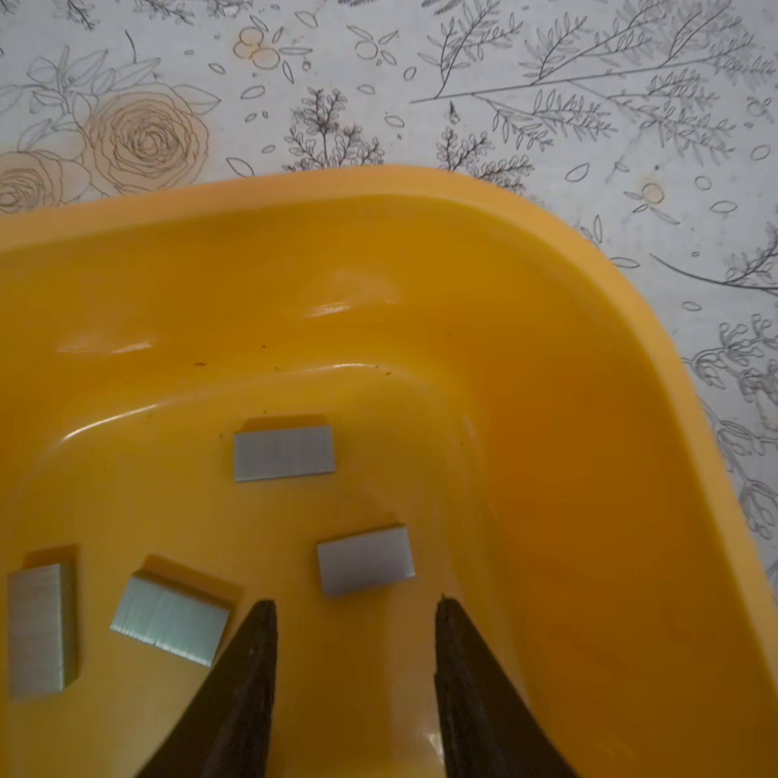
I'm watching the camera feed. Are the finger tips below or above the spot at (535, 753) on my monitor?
Above
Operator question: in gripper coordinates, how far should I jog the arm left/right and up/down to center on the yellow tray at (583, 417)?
4.7 cm to the right / 4.1 cm up
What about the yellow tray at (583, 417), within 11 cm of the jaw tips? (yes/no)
Yes
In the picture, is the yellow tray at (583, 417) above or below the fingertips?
Above
